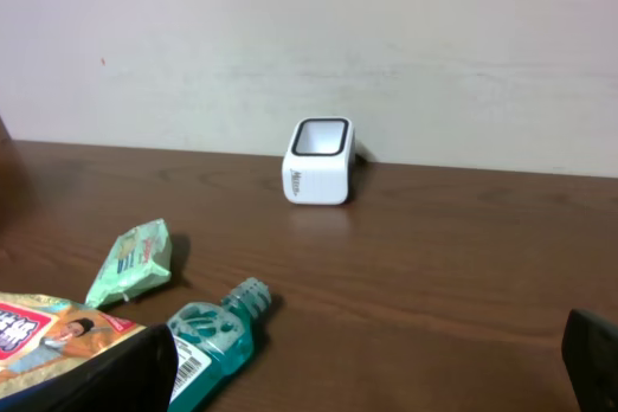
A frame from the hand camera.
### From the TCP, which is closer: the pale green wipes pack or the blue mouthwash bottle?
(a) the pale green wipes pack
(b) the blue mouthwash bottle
(b)

